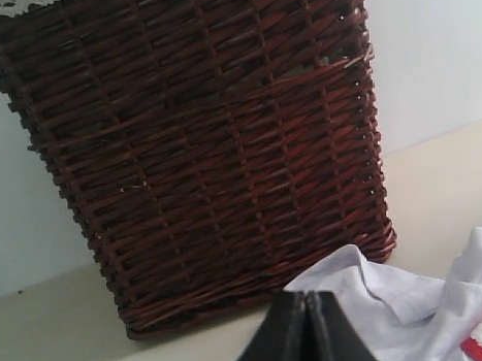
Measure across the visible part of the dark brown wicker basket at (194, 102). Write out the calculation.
Actual size ≈ 27.0 cm
Edge pixels: (56, 185), (370, 78)
Size in the image = √((370 − 56)² + (185 − 78)²) = 332 px
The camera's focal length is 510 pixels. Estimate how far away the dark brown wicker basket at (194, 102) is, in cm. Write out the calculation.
Distance from the camera = focal length × actual size ÷ size in the image = 510 × 27.0 ÷ 332 = 41.5 cm
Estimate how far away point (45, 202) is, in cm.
62.1
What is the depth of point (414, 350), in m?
0.39
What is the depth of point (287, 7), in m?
0.38
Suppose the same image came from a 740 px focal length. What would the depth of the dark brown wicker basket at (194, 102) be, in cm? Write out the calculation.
Distance from the camera = focal length × actual size ÷ size in the image = 740 × 27.0 ÷ 332 = 60.2 cm
